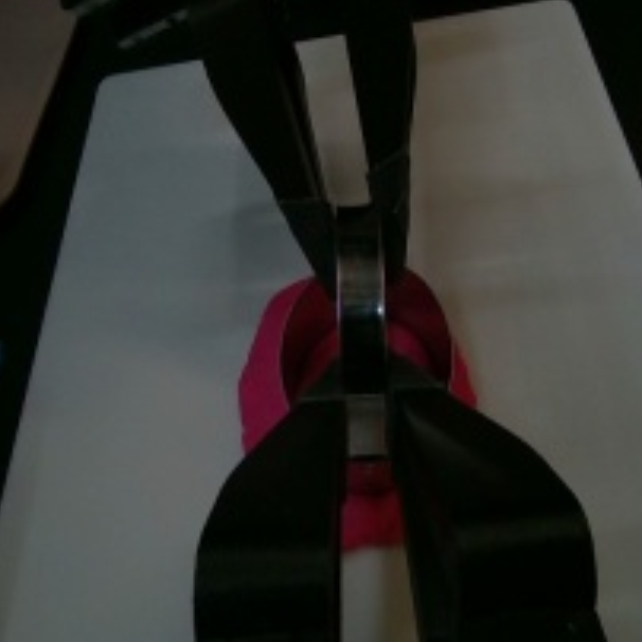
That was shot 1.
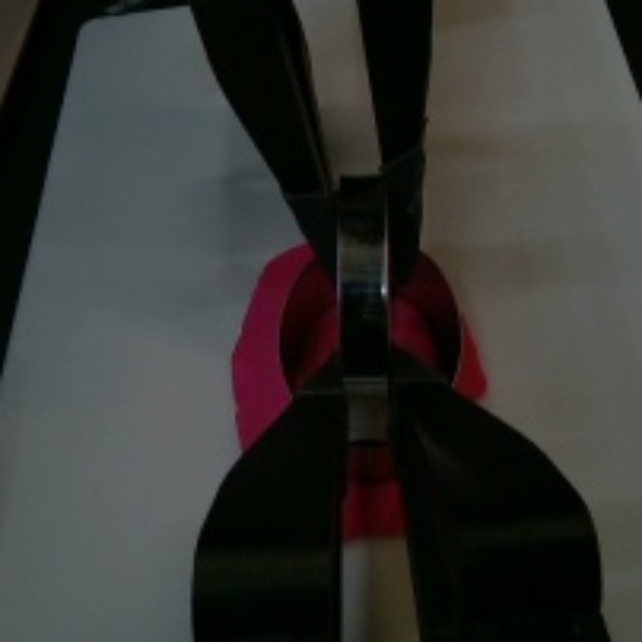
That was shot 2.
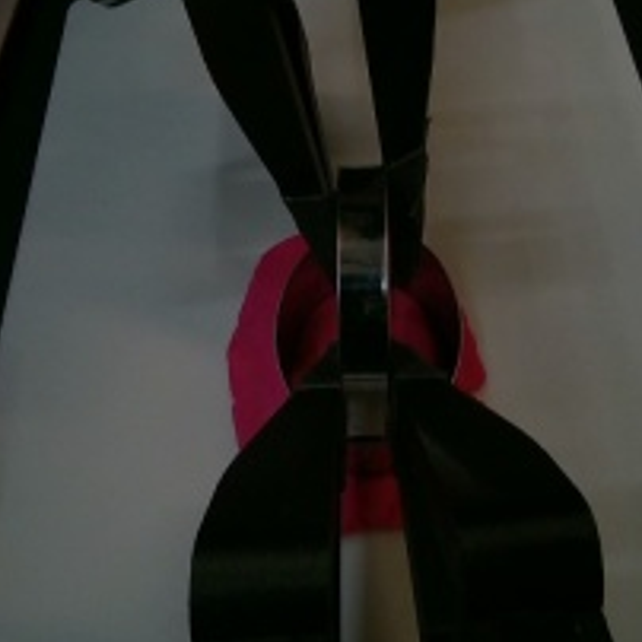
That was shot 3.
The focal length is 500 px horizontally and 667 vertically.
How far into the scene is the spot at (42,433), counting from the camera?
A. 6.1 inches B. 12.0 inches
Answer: A.
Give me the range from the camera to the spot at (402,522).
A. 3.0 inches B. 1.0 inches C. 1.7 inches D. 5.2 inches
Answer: D.
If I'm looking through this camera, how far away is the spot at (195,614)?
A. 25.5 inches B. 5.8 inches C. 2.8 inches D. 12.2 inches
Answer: C.
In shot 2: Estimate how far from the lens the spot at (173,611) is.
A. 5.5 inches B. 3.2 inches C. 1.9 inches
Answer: A.
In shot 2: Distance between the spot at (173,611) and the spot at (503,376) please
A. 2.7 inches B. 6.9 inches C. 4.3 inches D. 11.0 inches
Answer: C.
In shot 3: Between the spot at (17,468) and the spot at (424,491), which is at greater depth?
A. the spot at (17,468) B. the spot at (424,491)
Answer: A.
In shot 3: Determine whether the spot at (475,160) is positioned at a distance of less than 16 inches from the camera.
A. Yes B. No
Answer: A.
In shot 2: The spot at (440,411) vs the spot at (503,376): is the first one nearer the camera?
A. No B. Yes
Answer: B.
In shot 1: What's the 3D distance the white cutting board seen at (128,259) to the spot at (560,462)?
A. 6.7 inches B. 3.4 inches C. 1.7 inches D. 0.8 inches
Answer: A.
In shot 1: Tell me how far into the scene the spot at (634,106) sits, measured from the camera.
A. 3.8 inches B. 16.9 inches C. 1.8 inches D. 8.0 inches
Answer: D.
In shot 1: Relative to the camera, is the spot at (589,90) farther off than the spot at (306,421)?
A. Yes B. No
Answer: A.
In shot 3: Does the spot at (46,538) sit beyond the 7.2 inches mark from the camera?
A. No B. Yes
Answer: A.
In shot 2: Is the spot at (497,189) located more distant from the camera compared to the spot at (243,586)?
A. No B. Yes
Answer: B.
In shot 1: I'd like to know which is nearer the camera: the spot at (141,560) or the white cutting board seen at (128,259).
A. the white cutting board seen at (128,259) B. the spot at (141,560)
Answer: B.
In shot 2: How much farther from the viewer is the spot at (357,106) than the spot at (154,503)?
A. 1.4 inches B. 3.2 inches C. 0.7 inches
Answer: A.
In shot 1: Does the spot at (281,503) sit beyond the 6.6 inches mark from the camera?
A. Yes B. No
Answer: B.
